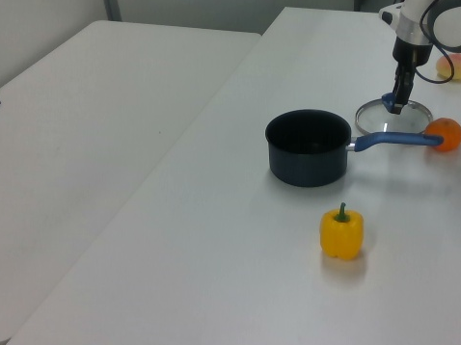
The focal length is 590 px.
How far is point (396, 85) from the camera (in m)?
1.238
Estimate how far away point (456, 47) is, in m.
1.017
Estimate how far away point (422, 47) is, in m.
1.168
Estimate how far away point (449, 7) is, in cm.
99.1
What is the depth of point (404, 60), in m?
1.190
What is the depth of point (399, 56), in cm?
119.4
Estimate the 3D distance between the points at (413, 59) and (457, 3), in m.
0.208
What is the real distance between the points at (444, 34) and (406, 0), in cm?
15.3
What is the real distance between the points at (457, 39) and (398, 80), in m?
0.240
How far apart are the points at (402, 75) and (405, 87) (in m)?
0.030
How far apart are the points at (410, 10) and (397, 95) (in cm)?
18.0
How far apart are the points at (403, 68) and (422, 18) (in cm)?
12.3
